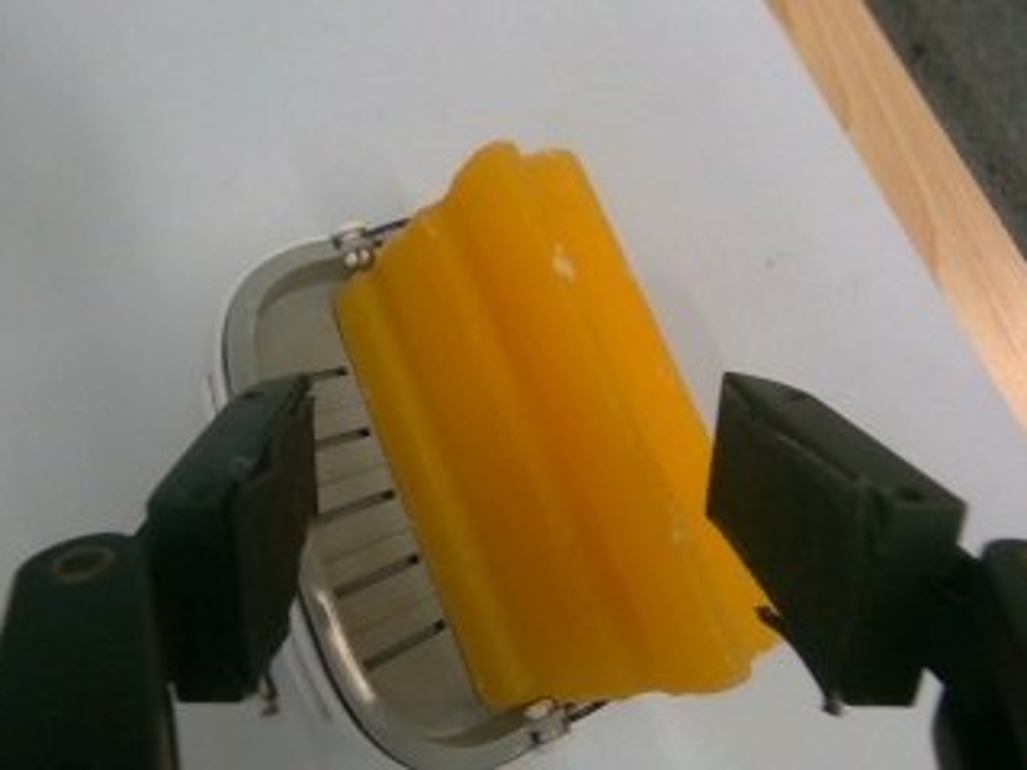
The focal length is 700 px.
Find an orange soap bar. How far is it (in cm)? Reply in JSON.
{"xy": [543, 431], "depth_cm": 14.0}
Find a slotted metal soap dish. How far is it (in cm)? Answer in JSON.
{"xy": [383, 640], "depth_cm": 16.1}
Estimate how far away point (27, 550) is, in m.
0.189
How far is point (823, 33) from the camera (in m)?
0.272
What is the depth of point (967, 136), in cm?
106.5
